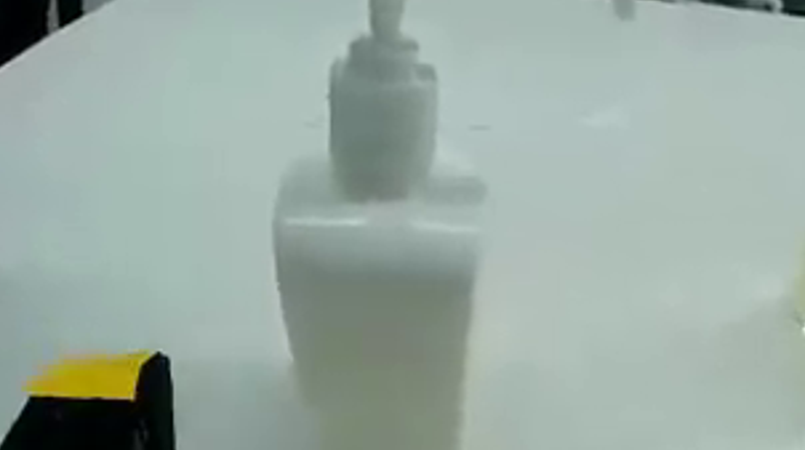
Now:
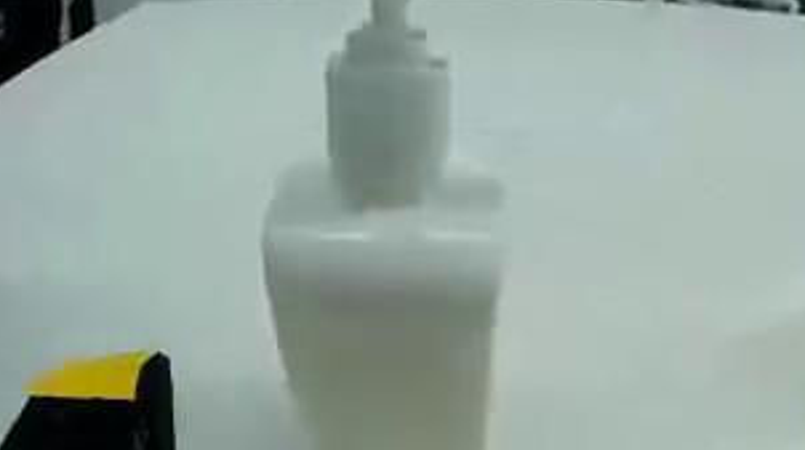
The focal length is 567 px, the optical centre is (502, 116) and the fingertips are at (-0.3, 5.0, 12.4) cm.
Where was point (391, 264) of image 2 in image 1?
[384, 250]
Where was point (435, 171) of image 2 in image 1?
[423, 170]
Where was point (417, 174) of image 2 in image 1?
[406, 172]
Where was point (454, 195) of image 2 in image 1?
[440, 192]
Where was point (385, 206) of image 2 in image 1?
[379, 198]
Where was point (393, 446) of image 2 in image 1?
[385, 416]
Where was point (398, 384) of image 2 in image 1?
[390, 358]
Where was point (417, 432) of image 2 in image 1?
[406, 409]
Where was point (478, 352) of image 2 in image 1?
[460, 334]
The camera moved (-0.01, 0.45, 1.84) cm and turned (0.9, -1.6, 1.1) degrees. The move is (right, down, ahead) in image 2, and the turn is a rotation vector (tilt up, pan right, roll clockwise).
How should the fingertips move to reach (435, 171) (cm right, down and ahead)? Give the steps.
Match in image 1: (423, 170)
Lens distortion: small
With the camera's turn undone = (423, 170) rotated by (-0.9, 1.6, -1.1) degrees = (440, 180)
Disparity in y = 180 - 171 = 9 px, too small to triangulate
Depth ~ 13.6 cm
Right of the camera = (x - centre x) * depth / focal length = (435 - 502) * 13.6 / 567 = -1.6 cm
Down from the camera = (y - centre y) * depth / focal length = (171 - 116) * 13.6 / 567 = 1.3 cm
From the fingertips = (right, down, depth) - fingertips = (-1.6, 1.3, 13.6) - (-0.3, 5.0, 12.4) = (-1.3, -3.7, 1.2) cm
Would the fingertips close on that exact spot? no
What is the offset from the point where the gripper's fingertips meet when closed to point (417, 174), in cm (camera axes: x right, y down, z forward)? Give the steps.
Match in image 1: (406, 172)
Lens distortion: small
With the camera's turn undone = (406, 172) rotated by (-0.9, 1.6, -1.1) degrees = (423, 182)
Disparity in y = 182 - 174 = 8 px, too small to triangulate
Depth ~ 13.1 cm
Right of the camera = (x - centre x) * depth / focal length = (417 - 502) * 13.1 / 567 = -2.0 cm
Down from the camera = (y - centre y) * depth / focal length = (174 - 116) * 13.1 / 567 = 1.3 cm
From the fingertips = (right, down, depth) - fingertips = (-2.0, 1.3, 13.1) - (-0.3, 5.0, 12.4) = (-1.7, -3.7, 0.7) cm
Would the fingertips close on that exact spot? no
